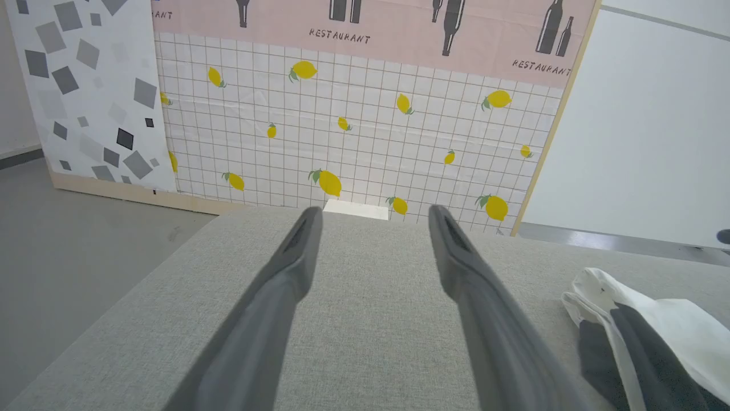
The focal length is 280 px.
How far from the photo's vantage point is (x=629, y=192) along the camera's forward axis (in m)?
1.109

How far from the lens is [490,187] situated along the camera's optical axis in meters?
0.958

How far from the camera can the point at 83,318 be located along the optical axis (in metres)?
0.648

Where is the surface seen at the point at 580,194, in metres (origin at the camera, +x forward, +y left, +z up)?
(1.129, -0.897, -0.001)

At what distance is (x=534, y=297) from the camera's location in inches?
13.01

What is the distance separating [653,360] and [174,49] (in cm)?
120.6

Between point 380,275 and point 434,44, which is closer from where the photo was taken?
point 380,275

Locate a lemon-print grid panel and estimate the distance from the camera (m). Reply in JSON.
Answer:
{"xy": [354, 125], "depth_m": 0.915}

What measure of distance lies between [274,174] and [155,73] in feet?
1.620

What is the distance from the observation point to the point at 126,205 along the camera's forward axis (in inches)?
43.16

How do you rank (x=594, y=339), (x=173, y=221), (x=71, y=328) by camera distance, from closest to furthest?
(x=594, y=339) < (x=71, y=328) < (x=173, y=221)

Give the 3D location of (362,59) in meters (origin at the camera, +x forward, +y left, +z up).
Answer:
(0.835, 0.002, 0.405)

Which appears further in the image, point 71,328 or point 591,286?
point 71,328

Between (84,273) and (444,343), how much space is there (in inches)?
40.54

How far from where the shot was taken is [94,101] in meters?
0.943

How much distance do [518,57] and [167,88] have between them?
1.108 meters

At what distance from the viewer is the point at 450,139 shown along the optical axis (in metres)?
0.908

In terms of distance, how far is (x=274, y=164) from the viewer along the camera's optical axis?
992 millimetres
